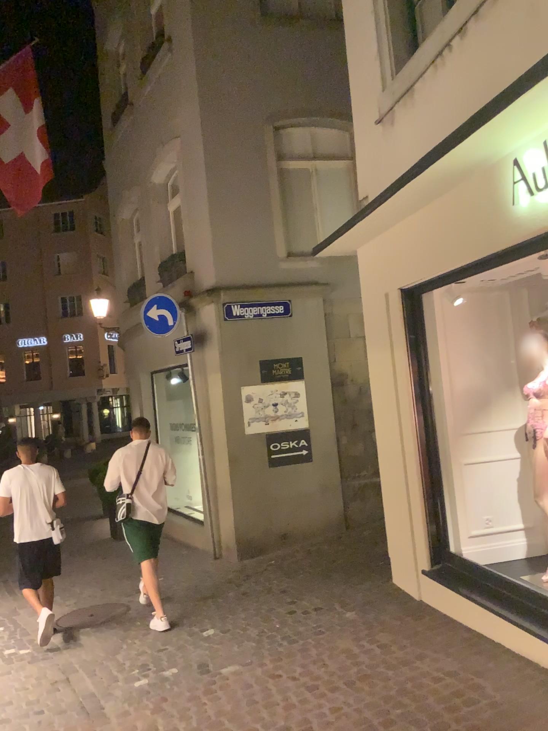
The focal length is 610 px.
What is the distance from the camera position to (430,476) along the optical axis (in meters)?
4.92

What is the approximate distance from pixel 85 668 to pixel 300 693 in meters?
1.71

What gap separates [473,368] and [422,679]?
7.64 ft

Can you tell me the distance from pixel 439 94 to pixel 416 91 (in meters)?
0.38

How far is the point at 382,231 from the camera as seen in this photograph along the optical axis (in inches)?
185

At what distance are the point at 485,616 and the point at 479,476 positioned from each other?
3.81 ft

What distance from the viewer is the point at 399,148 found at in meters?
4.66

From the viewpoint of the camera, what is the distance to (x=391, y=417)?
197 inches

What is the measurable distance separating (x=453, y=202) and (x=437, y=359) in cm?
143

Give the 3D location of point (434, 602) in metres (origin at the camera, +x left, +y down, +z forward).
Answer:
(-1.21, 1.84, 4.57)

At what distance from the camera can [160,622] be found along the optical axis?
499 cm

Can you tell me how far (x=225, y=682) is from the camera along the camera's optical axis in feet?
12.8

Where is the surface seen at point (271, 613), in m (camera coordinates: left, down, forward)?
(0.01, 2.10, 4.99)

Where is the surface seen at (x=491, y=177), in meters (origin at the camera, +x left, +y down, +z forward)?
(-1.25, -1.04, 3.49)

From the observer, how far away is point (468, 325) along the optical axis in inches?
190

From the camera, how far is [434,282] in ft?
13.9

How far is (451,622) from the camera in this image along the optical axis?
14.1 feet
